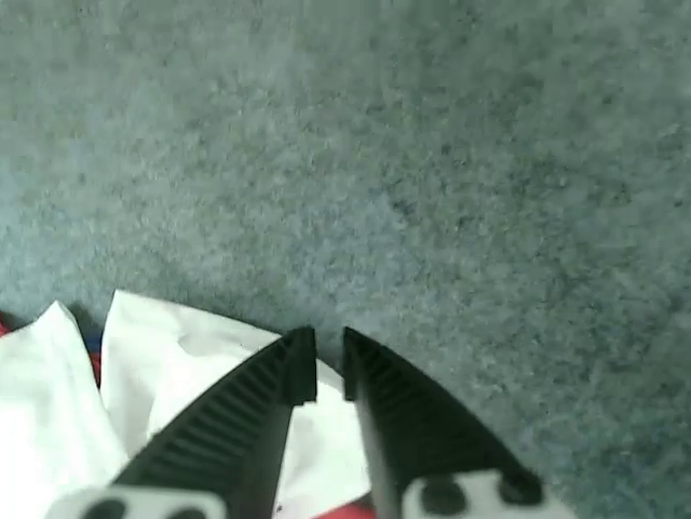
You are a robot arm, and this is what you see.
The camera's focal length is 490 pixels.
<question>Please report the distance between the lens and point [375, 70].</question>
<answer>About 22.8 cm from the camera.</answer>
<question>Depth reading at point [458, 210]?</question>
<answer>It's about 22.4 cm away.</answer>
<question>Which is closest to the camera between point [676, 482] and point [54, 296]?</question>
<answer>It's point [676, 482].</answer>
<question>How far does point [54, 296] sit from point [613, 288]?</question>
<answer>approx 27.8 cm</answer>
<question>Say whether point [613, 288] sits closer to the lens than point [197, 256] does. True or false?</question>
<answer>true</answer>
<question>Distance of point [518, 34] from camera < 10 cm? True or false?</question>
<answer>false</answer>
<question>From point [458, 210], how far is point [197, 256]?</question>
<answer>Looks like 13.1 cm.</answer>
